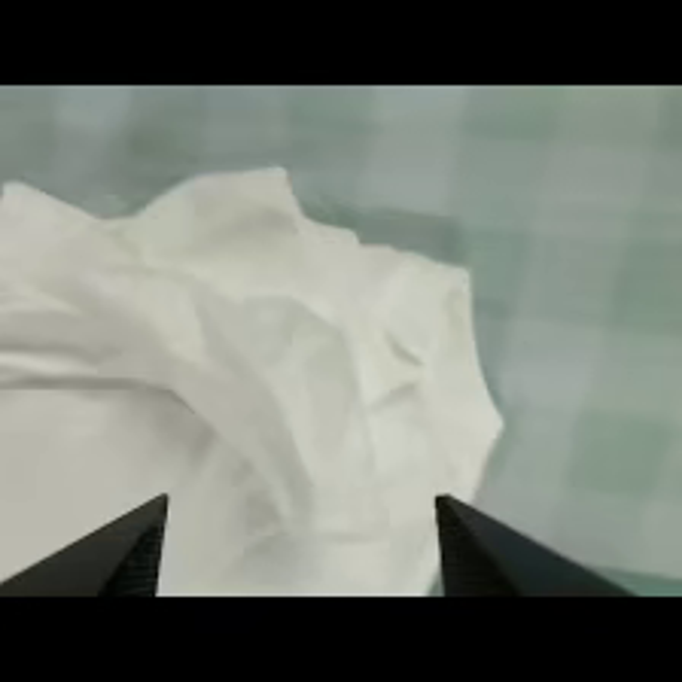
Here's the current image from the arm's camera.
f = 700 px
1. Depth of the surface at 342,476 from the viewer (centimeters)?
I'd estimate 36.7 cm.
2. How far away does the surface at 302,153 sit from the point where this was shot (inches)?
That's 13.2 in.
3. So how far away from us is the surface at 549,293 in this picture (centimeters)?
Depth: 32.3 cm.
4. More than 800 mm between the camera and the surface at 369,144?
Nope.
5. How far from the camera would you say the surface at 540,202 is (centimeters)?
The depth is 31.6 cm.
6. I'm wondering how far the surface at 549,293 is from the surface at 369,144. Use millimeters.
Around 109 mm.
